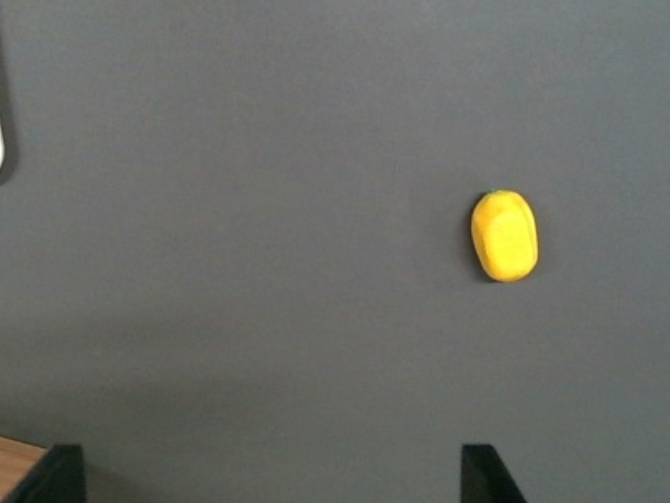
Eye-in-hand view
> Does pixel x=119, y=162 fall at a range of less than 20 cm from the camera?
no
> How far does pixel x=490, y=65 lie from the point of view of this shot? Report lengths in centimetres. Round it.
55 cm
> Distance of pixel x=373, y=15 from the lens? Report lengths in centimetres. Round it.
53 cm
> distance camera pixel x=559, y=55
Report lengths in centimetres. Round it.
55 cm
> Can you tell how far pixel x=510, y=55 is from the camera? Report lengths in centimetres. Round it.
55 cm
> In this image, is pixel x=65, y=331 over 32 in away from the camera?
no
